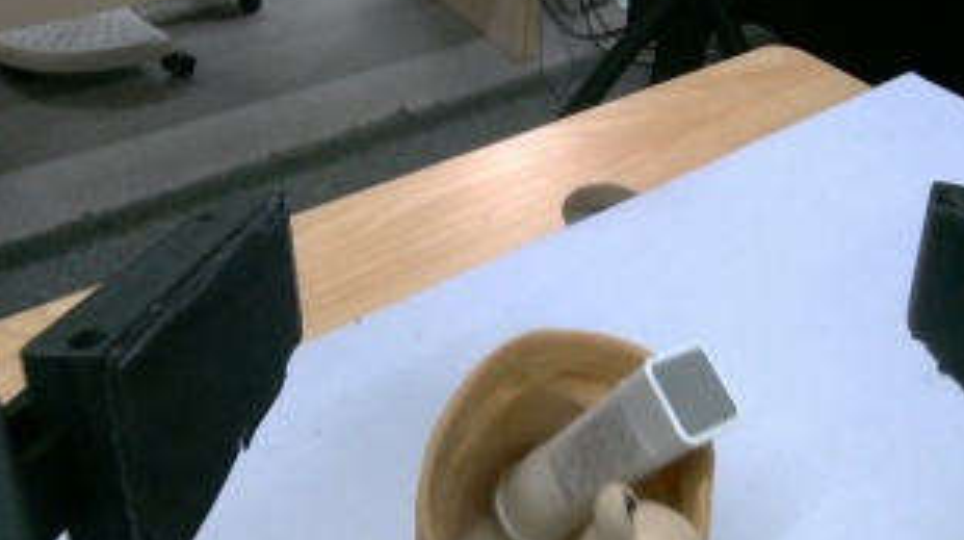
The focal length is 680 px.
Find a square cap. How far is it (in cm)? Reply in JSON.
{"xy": [637, 416], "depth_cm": 14.8}
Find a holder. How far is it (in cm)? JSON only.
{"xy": [497, 422], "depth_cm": 18.3}
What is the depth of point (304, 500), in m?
0.219
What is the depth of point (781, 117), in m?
0.440
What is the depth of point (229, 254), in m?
0.075
